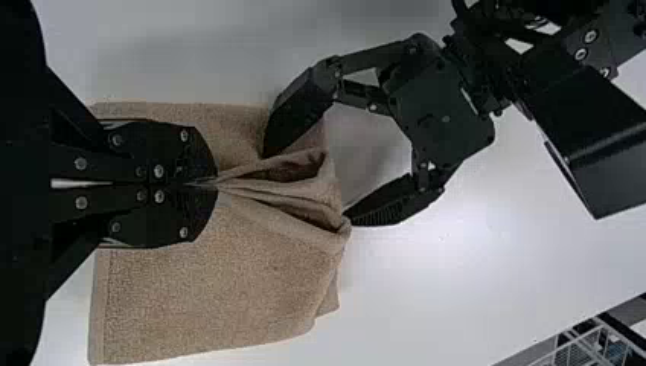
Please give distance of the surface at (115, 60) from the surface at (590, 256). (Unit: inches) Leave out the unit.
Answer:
23.8
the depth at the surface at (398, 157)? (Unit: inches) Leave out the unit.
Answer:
12.5
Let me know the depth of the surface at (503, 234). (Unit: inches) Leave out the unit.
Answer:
15.7
